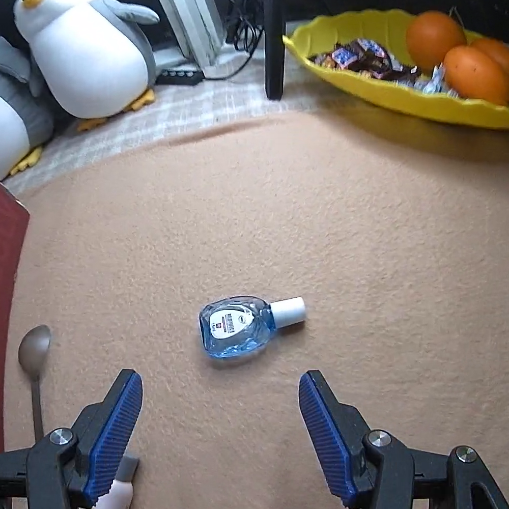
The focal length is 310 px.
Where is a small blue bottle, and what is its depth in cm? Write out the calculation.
Position in the image: (236, 325)
Opposite edges: (201, 332), (304, 313)
Size in the image = √((304 − 201)² + (332 − 313)²) = 105 px
Physical size ≈ 5.5 cm
Distance from the camera = focal length × physical size ÷ size in the image = 310 × 5.5 ÷ 105 = 16.2 cm
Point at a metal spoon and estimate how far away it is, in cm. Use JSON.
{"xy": [32, 352], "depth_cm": 20.2}
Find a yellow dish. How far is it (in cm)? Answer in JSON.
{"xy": [315, 37], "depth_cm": 22.8}
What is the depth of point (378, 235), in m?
0.17
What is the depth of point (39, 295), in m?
0.23
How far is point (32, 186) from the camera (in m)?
0.31
